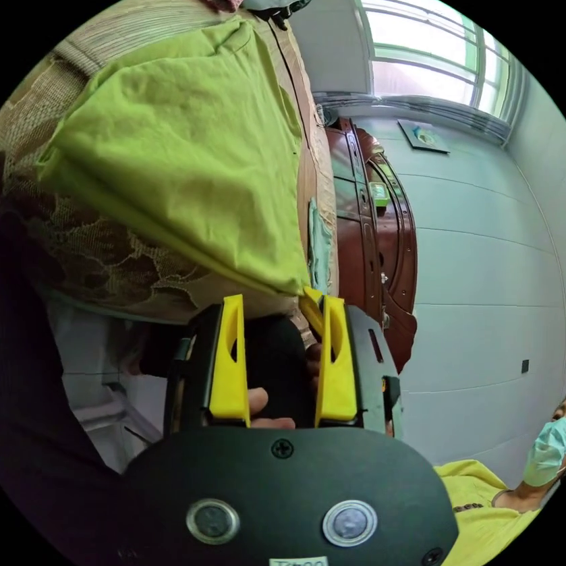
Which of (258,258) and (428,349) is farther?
(428,349)

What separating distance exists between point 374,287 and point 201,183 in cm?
123.2

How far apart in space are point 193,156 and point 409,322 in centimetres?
150.4

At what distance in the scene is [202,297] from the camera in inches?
8.28

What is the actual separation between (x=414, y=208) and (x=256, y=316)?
192.2 cm

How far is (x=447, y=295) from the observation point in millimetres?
1243

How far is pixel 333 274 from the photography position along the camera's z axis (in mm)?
1060

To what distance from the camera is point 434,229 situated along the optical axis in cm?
140.4

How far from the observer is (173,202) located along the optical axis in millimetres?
100

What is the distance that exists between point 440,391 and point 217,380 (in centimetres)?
186.4

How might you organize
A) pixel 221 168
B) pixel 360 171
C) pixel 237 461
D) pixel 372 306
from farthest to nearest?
pixel 360 171, pixel 372 306, pixel 221 168, pixel 237 461

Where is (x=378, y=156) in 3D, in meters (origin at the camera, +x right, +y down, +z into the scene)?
(1.038, -1.399, 1.686)

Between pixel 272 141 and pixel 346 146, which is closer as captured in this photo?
pixel 272 141

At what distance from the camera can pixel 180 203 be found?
0.106 m

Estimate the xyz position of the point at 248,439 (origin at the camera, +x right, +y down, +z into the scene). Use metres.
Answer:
(-0.010, 0.046, 0.043)

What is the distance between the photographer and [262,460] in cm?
3.8

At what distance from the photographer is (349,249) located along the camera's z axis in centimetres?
122.5

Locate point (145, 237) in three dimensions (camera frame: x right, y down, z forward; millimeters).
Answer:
(-89, -31, 104)

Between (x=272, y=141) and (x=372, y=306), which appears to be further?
(x=372, y=306)

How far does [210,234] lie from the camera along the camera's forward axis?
14.2 cm

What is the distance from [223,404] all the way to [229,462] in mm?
23

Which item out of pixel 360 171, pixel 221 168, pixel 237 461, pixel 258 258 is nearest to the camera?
pixel 237 461

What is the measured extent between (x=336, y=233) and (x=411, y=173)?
4.671ft
